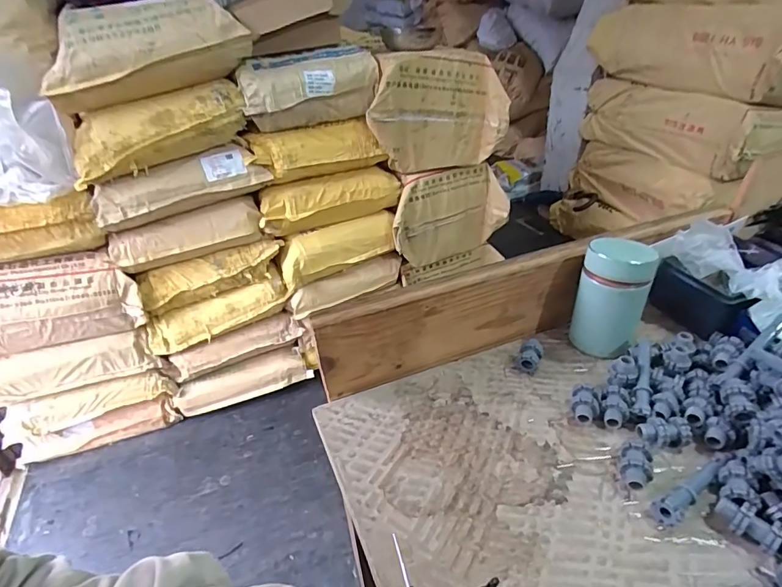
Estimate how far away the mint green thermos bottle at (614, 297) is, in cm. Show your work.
Edge pixels: (627, 239), (589, 355)
True size ≈ 12.9 cm
Size in the image = √((627 - 589)² + (355 - 239)²) = 122 px
Focal length ≈ 460 px
Distance from the camera = focal length × true size / size in the image = 460 × 12.9 / 122 = 48.6 cm
